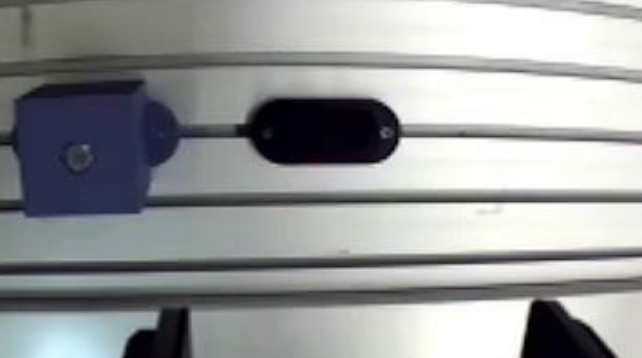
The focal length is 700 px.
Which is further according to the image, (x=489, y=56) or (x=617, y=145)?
(x=617, y=145)

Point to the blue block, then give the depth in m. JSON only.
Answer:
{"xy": [84, 120], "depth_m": 0.395}

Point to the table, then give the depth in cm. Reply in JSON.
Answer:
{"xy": [380, 22], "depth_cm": 47.6}

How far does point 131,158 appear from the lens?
1.327 ft

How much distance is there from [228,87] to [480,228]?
21.8 centimetres

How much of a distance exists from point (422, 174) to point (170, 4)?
0.22 metres

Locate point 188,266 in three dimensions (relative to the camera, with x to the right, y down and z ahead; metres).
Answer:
(-0.097, 0.065, 0.505)

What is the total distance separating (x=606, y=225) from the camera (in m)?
0.55

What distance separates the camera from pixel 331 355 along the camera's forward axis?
0.53 m

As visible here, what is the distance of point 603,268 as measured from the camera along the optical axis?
0.56m

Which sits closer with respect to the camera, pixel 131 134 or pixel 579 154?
pixel 131 134

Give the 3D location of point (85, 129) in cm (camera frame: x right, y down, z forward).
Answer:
(-13.9, -3.1, 39.7)

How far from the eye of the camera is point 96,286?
19.53 inches

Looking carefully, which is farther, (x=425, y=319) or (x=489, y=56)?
(x=425, y=319)

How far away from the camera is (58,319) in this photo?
0.48 meters

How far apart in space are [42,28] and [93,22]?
3.6cm

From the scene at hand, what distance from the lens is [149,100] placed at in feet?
1.50

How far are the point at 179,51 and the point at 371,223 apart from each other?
186 mm

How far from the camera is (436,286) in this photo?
53.7 cm
